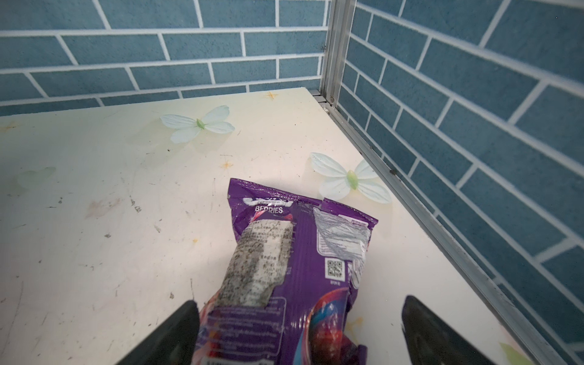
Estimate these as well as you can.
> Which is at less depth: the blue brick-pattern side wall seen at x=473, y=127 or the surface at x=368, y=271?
The surface at x=368, y=271
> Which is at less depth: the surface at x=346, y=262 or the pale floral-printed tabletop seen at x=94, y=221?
The surface at x=346, y=262
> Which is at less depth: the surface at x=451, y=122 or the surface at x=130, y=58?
The surface at x=451, y=122
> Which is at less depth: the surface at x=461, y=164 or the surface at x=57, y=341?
The surface at x=57, y=341
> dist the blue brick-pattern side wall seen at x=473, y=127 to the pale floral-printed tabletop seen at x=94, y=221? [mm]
400 mm
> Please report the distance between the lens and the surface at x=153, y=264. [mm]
174 mm
